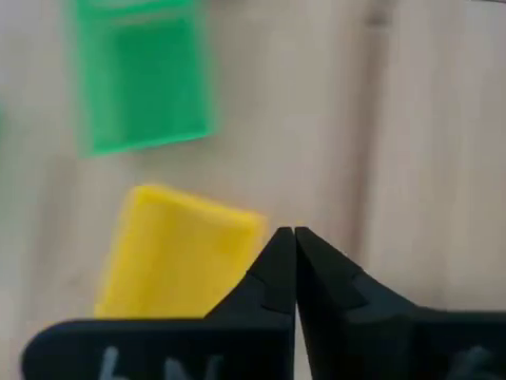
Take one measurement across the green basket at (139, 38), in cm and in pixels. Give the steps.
Real size: about 13.4 cm
Edge pixels: (79, 77), (206, 66)
Size in the image = sqrt((206 - 79)^2 + (77 - 66)^2) = 127 px
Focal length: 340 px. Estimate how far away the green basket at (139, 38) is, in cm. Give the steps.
Depth = focal length * real size / size in the image = 340 * 13.4 / 127 = 35.9 cm
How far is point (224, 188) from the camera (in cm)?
34.7
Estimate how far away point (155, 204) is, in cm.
31.2
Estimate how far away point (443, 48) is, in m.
0.32
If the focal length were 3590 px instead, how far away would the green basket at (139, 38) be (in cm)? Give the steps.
Depth = focal length * real size / size in the image = 3590 * 13.4 / 127 = 378.8 cm
